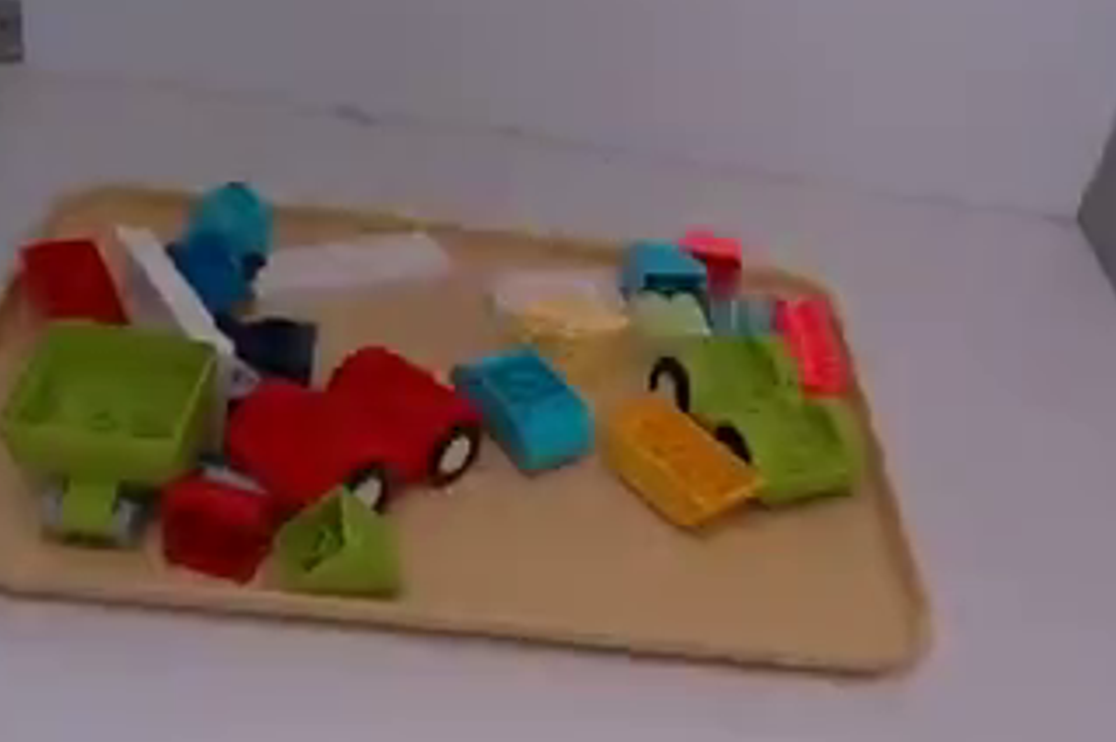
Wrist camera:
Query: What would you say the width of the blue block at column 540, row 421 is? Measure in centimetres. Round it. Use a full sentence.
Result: To fit around the blue block at column 540, row 421, the fingers should spread 4 cm.
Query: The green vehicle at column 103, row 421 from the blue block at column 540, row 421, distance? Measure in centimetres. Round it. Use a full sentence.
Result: The estimated distance from the blue block at column 540, row 421 to the green vehicle at column 103, row 421 is 17 cm.
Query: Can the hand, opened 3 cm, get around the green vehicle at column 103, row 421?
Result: No
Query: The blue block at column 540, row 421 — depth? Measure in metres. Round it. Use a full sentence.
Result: In camera coordinates, the blue block at column 540, row 421 has a depth of 0.55 m.
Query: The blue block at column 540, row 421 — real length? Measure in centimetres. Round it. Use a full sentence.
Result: The true length of the blue block at column 540, row 421, not its pixel size, is 6 cm.
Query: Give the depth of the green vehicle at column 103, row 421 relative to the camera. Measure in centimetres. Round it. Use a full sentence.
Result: The z-distance from the camera to the green vehicle at column 103, row 421 is 50 cm.
